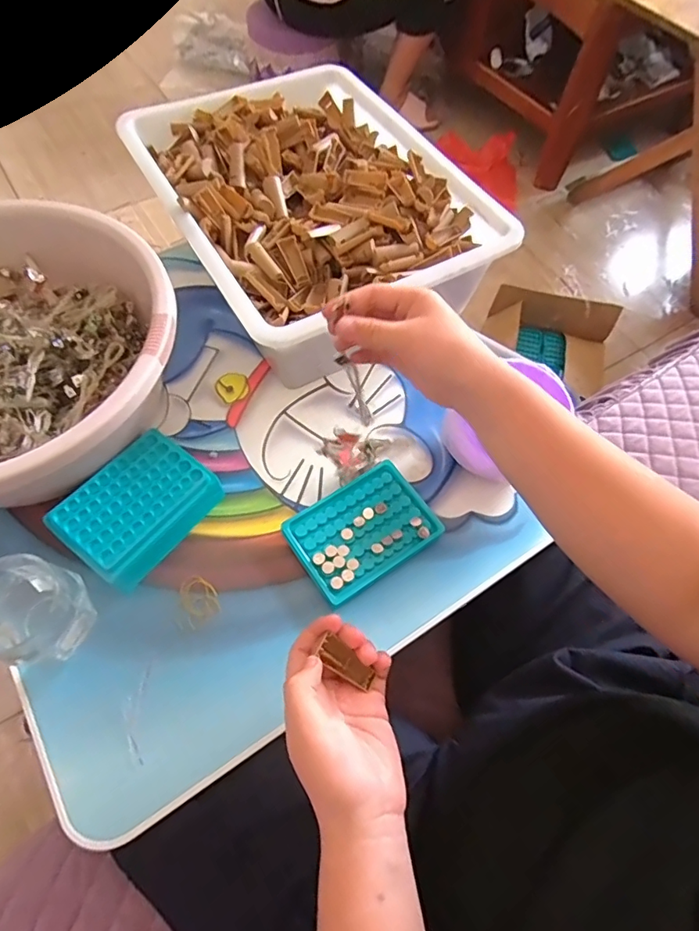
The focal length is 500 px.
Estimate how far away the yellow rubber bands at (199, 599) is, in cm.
46.5
